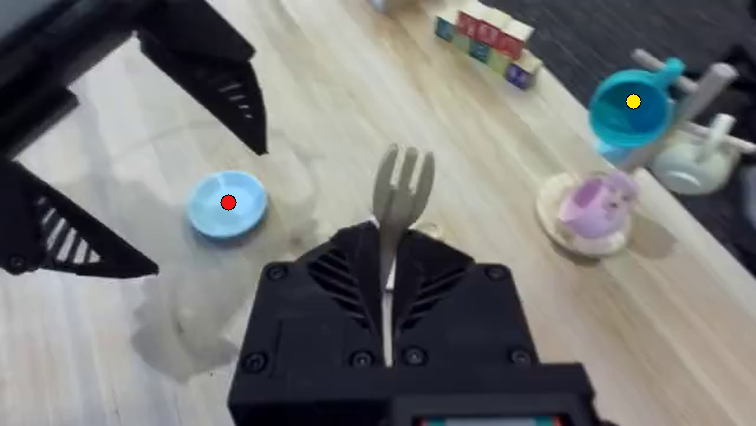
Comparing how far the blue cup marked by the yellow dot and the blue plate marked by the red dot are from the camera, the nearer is the blue cup.
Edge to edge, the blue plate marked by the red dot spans 8 centimetres.
